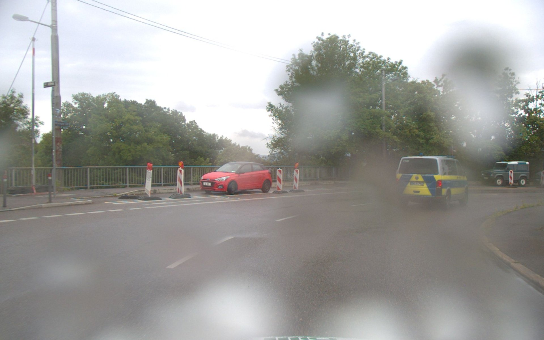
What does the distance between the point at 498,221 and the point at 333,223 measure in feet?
15.7

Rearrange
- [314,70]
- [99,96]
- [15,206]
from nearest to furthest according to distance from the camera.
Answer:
[15,206] < [314,70] < [99,96]

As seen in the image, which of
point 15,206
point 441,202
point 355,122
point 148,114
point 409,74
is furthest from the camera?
point 148,114

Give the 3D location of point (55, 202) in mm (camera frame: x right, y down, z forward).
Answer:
(-7389, 1112, 15296)

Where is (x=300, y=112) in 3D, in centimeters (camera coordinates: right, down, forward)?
(208, -452, 3966)

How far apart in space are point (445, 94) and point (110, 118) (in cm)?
4966

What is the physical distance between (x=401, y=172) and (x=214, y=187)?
8.51m

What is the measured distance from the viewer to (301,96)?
1621 inches

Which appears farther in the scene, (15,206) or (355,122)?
(355,122)

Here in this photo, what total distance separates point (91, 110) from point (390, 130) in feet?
157

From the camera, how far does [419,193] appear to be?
1690 cm

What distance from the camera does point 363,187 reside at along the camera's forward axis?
97.1 ft

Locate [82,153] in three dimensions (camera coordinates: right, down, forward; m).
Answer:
(-29.50, -1.98, 69.44)

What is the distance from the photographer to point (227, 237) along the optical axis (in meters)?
9.59

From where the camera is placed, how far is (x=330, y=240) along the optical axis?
973 centimetres

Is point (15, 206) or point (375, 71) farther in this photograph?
point (375, 71)

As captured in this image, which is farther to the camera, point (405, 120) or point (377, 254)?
point (405, 120)

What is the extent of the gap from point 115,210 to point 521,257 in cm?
1099

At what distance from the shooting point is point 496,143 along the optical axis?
41180 millimetres

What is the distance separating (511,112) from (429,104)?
7.01 m

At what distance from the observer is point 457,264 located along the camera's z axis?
25.1 feet

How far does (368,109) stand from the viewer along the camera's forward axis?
41.7 metres

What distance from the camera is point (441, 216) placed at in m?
16.0
